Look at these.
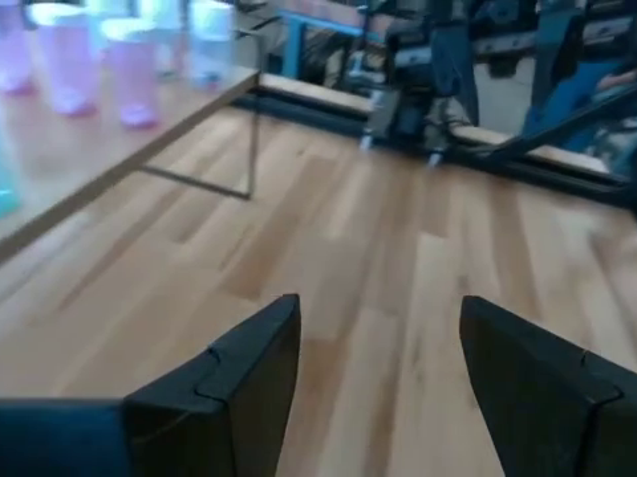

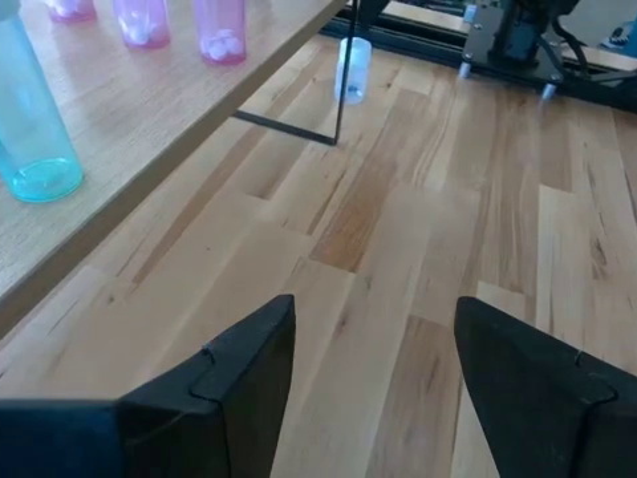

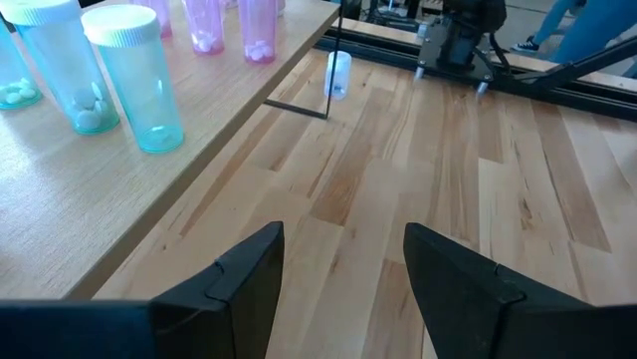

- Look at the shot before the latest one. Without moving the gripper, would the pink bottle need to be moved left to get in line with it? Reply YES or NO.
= NO
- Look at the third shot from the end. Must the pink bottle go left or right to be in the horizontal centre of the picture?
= right
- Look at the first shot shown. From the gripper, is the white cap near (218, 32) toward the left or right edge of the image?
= left
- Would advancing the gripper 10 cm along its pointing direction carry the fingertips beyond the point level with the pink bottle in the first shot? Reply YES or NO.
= NO
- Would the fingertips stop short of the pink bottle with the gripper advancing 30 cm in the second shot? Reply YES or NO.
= NO
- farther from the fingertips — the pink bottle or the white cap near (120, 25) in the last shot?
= pink bottle
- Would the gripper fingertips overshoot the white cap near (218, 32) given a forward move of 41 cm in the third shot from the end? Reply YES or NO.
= YES
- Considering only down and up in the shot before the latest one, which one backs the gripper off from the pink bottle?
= down
